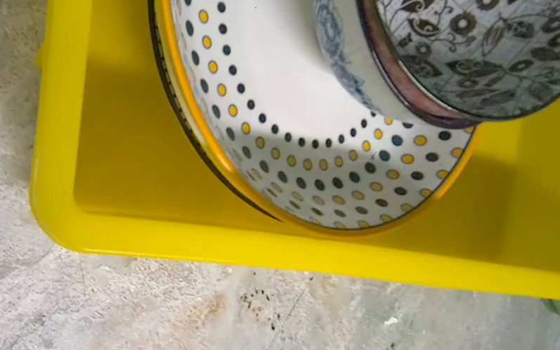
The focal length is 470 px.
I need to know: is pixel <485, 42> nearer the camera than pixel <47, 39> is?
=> no
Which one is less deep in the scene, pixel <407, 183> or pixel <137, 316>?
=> pixel <137, 316>
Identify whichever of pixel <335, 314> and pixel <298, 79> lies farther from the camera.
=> pixel <335, 314>
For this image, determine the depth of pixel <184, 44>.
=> 21.5 centimetres
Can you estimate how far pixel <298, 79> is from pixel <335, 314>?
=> 14.6 centimetres
